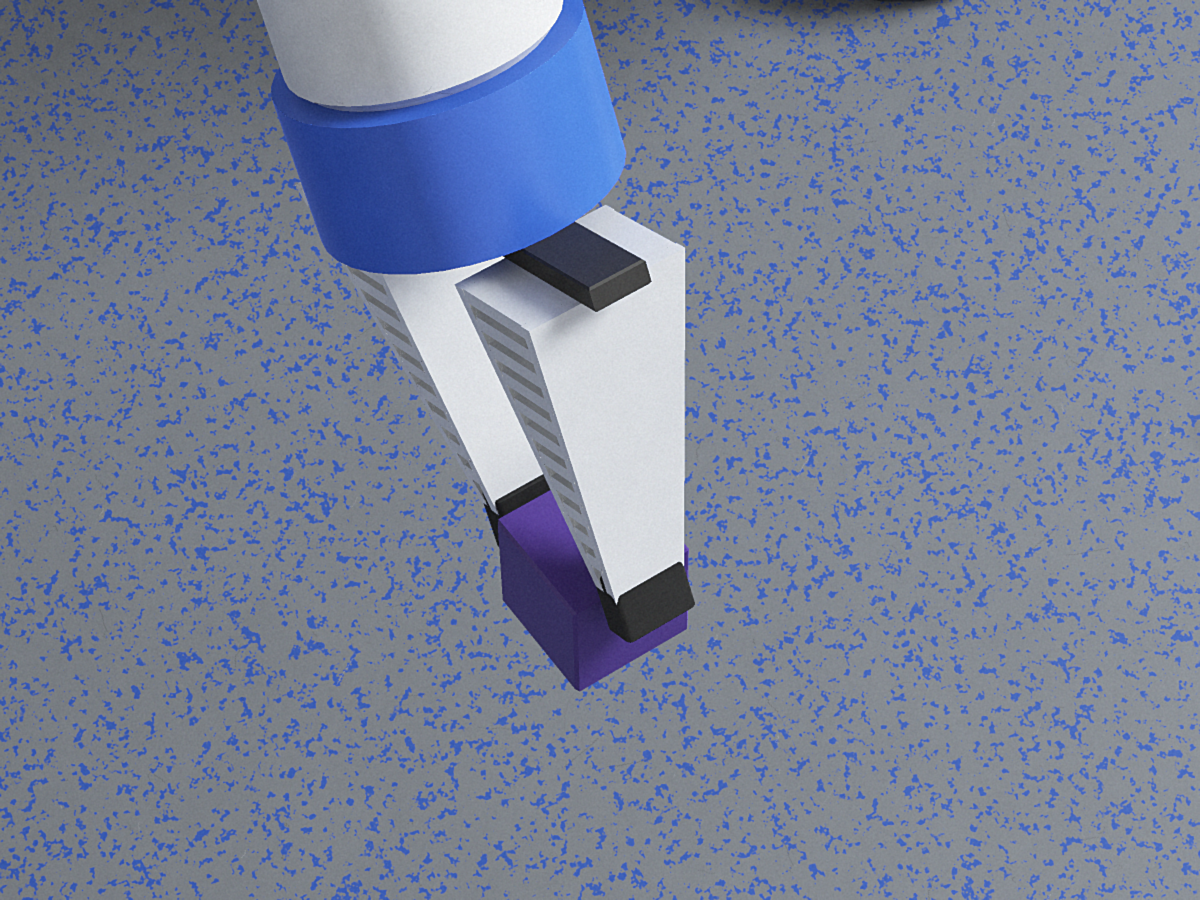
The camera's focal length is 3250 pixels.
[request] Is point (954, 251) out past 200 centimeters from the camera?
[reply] No.
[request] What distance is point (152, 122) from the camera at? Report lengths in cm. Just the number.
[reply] 104.5
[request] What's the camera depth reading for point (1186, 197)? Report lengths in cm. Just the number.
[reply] 102.9
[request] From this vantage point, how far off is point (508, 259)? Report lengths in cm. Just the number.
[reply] 69.4
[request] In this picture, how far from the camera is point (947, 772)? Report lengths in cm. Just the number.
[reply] 95.9
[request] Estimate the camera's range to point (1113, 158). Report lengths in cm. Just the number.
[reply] 103.5
